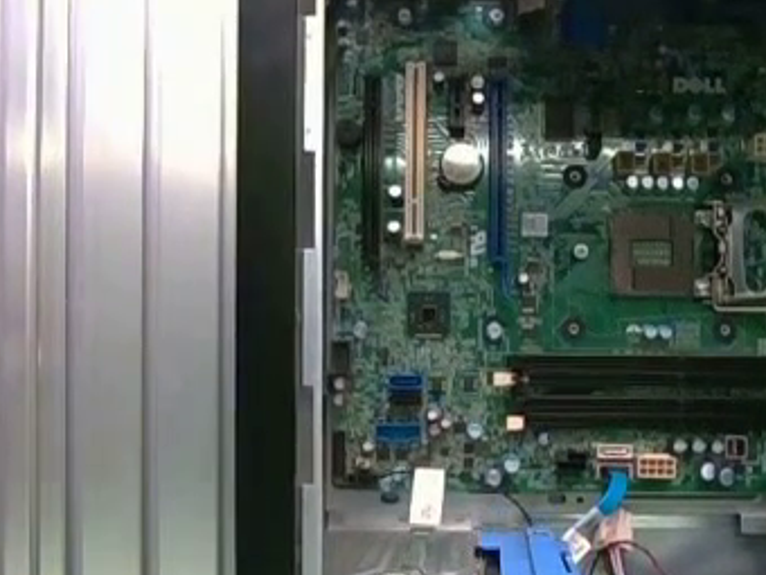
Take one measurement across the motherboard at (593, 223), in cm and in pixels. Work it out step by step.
Physical size ≈ 21.4 cm
Opposite edges: (593, 50), (593, 488)
Size in the image = 488 - 50 = 438 px
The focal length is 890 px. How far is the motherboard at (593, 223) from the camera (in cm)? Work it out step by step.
Distance from the camera = focal length * physical size / size in the image = 890 * 21.4 / 438 = 43.5 cm
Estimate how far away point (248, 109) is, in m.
0.282
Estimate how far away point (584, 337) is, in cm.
43.8
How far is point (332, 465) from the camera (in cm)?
43.5
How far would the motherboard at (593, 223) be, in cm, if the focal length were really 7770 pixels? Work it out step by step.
Distance from the camera = focal length * physical size / size in the image = 7770 * 21.4 / 438 = 379.6 cm
